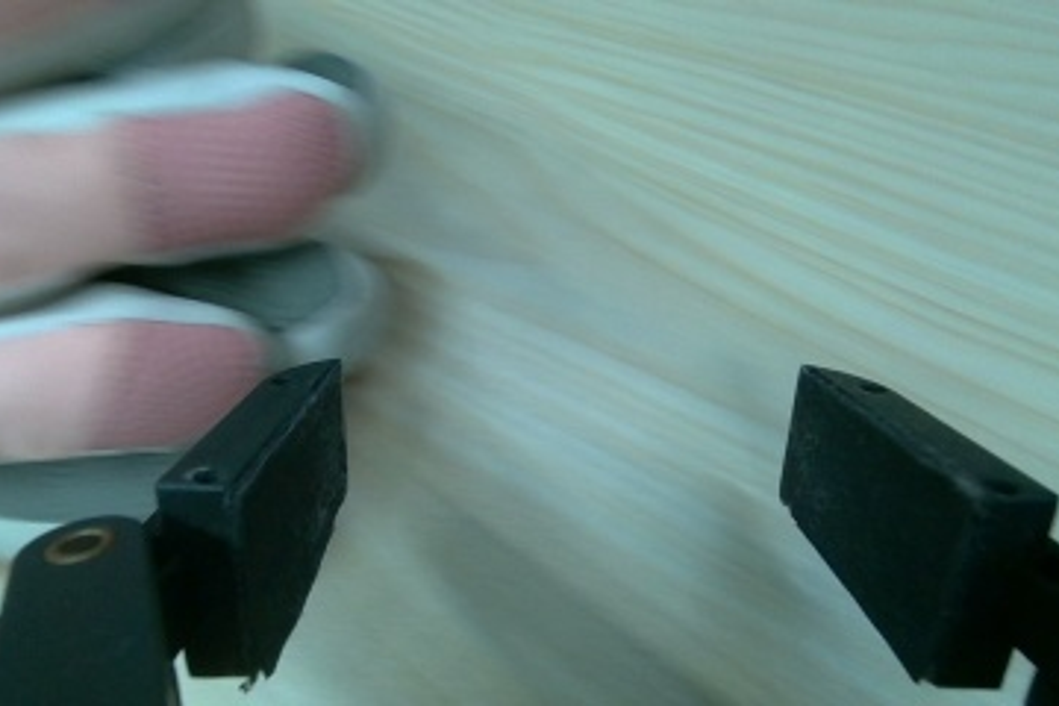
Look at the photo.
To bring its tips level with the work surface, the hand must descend 1.8 centimetres.
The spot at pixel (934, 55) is 0.0 centimetres above the work surface.
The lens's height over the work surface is 12.0 centimetres.
